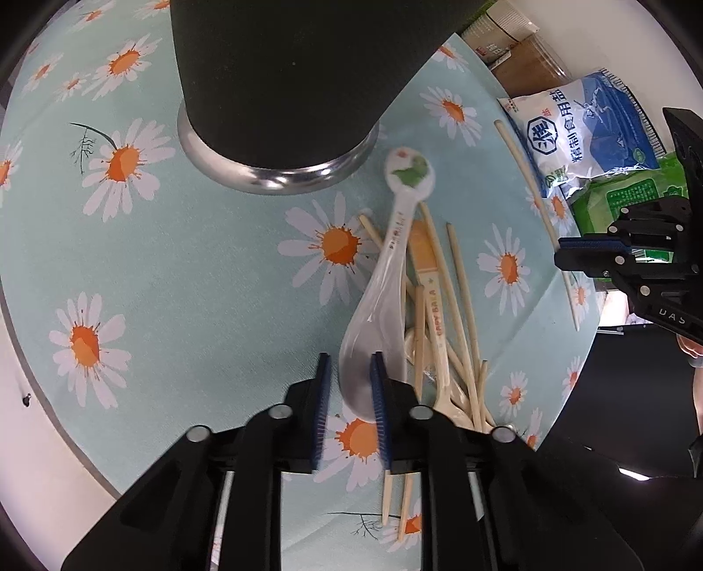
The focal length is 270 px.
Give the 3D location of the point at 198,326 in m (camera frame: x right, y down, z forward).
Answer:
(-0.071, 0.015, 0.111)

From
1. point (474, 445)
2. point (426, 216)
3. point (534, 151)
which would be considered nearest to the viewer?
point (474, 445)

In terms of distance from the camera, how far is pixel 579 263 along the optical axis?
0.432 feet

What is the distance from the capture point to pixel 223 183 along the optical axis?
0.381 feet

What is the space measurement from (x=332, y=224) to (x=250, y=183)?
0.154 feet

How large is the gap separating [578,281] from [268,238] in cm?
32.1

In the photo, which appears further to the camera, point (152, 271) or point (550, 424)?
point (550, 424)

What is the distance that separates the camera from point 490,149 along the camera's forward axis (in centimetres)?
18.5

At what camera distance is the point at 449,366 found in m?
0.156

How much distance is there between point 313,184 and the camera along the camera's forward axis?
130mm

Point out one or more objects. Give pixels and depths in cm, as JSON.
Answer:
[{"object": "white ceramic spoon", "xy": [387, 280], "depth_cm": 12.6}, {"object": "black utensil holder", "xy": [282, 88], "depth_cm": 6.4}]

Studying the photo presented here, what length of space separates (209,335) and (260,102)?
0.100 m

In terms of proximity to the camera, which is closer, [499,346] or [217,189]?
[217,189]

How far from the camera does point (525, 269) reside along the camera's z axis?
0.191m

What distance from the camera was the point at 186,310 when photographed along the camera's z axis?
0.109 m

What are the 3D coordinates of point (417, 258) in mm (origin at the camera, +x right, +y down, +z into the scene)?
(34, -19, 142)

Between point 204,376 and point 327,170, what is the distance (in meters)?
0.118

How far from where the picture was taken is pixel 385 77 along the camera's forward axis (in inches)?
2.76
